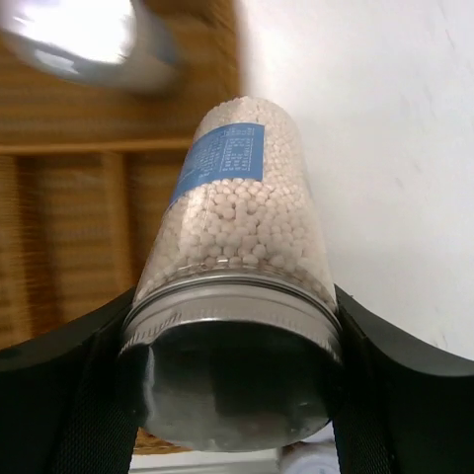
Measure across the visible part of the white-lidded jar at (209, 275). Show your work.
Physical span ≈ 5.2 cm
Edges: (140, 280), (327, 268)
Span in pixels = sqrt((327 - 140)^2 + (280 - 268)^2) = 187 px
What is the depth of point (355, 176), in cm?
36.5
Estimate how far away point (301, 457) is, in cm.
31.9
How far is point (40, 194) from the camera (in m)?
0.34
